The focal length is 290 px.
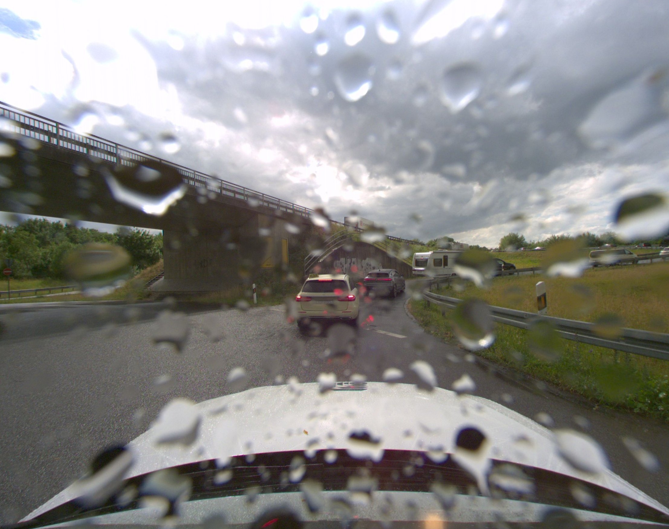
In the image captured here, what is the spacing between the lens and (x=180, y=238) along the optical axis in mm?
27021

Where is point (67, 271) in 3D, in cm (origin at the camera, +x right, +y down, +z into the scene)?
(-4453, 116, 4979)

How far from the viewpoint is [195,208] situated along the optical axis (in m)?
19.2

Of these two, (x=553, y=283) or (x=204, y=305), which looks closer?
(x=204, y=305)

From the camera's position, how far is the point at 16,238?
155ft

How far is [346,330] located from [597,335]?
16.3 ft

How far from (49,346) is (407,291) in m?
15.7

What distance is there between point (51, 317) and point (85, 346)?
24.4 feet

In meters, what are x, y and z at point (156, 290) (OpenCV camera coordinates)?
(-15.62, 2.31, 25.99)

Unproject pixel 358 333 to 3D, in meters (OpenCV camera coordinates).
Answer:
(0.62, 1.75, 7.44)

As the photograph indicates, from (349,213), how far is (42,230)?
69.9 meters

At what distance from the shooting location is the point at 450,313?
9690mm

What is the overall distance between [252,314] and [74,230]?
9183 cm

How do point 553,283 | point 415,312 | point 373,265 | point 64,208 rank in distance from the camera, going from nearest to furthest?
point 415,312
point 64,208
point 553,283
point 373,265

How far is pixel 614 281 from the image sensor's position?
19.3 m

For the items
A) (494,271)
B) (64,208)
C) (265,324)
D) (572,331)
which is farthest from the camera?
(494,271)

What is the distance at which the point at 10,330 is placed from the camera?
862 centimetres

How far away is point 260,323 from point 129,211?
45.8ft

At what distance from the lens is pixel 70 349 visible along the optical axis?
6221mm

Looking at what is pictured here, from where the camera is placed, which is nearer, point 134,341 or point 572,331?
point 572,331

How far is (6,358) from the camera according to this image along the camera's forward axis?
5508 mm

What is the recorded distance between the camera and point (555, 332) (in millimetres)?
4588

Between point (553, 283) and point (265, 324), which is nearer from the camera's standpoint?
point (265, 324)
